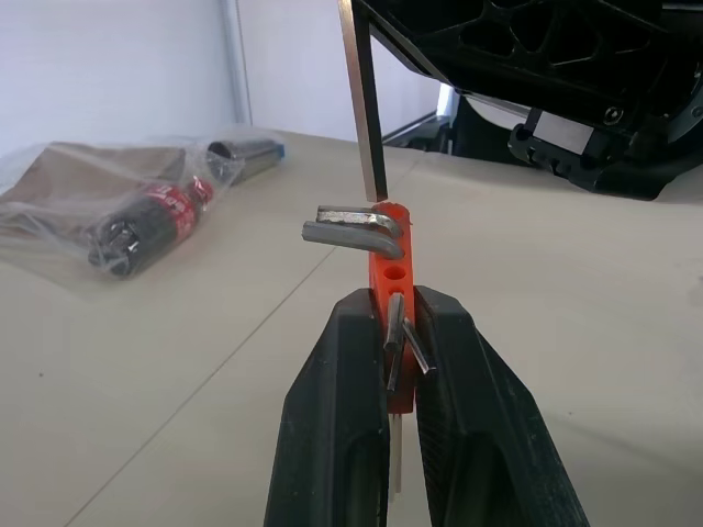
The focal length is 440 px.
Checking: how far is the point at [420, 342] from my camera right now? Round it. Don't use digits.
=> Eight centimetres.
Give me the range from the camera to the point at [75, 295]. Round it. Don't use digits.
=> Forty centimetres.
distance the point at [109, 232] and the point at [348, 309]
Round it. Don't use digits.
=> Forty centimetres.
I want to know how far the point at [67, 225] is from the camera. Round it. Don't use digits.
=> Forty-three centimetres.
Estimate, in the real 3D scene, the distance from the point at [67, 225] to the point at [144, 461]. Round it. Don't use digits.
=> Twenty-eight centimetres.
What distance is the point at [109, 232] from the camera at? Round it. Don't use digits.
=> Forty centimetres.
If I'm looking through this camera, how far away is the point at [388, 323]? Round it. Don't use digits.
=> Eight centimetres.
